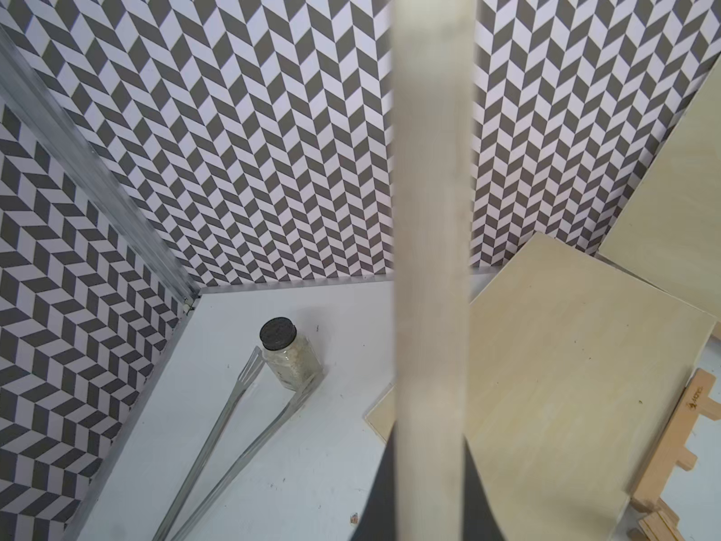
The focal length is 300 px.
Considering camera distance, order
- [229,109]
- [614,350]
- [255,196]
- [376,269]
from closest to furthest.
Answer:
[614,350]
[229,109]
[255,196]
[376,269]

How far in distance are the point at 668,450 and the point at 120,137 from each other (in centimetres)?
80.0

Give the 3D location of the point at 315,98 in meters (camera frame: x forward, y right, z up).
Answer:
(0.444, -0.059, 0.227)

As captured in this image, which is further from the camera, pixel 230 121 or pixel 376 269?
pixel 376 269

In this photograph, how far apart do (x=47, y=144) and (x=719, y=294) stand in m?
0.973

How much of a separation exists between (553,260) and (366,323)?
34.9 cm

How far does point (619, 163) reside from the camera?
1.508ft

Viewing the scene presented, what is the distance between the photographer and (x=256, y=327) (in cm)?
60.8

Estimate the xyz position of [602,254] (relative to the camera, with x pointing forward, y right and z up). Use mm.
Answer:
(526, 464, 29)

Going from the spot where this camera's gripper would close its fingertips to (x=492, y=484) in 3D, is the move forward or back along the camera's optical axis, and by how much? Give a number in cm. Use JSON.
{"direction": "forward", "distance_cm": 22.5}

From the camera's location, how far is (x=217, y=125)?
0.478 meters

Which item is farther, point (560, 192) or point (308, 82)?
point (560, 192)

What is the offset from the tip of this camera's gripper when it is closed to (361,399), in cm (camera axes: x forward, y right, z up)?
(37.5, -0.7, -13.6)

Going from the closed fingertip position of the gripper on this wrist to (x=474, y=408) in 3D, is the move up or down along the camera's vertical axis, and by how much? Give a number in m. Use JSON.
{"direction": "down", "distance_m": 0.114}

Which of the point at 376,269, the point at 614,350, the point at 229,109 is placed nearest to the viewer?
the point at 614,350

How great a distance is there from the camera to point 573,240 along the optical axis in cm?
55.7

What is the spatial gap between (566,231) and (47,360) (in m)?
0.839

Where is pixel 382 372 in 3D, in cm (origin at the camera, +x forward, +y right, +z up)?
(49.7, 4.0, -15.9)

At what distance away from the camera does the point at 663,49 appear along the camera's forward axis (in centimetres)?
36.6

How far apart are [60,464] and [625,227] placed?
93.0 cm

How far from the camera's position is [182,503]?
0.407 metres

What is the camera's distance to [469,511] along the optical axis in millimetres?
57

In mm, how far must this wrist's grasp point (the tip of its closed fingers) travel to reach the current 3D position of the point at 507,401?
341

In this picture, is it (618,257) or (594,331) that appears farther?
(618,257)

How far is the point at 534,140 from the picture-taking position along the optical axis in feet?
1.480

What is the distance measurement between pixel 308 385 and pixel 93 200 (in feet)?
1.369

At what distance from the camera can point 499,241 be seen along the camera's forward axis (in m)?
0.569
